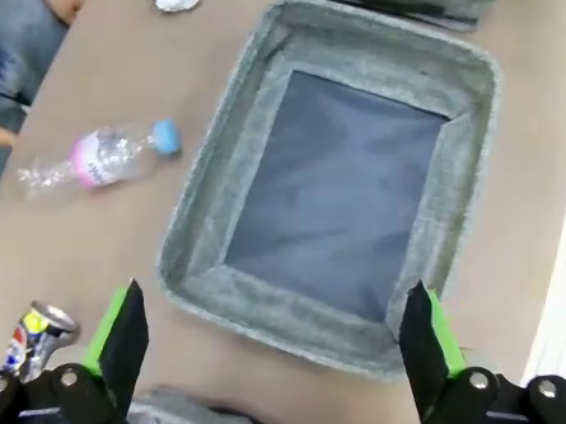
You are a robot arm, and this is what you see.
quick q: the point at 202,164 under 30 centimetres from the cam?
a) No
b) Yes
a
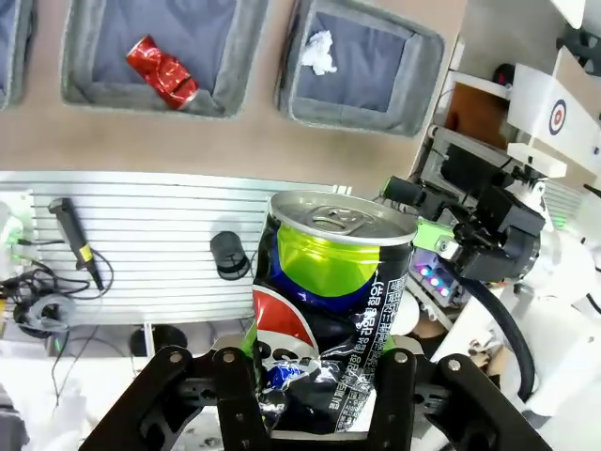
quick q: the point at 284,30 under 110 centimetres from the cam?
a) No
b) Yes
b
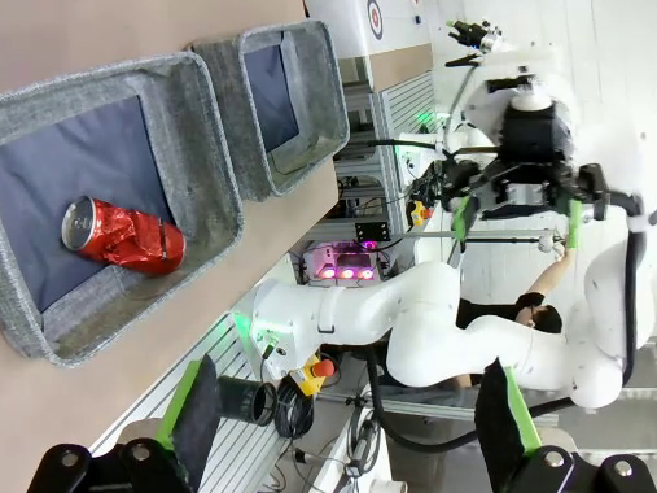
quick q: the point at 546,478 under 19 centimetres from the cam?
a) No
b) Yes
b
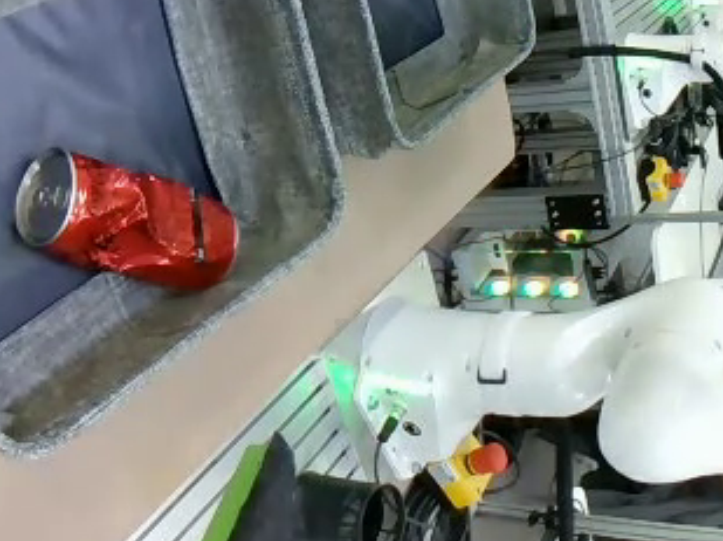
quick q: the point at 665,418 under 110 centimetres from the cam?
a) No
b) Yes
b
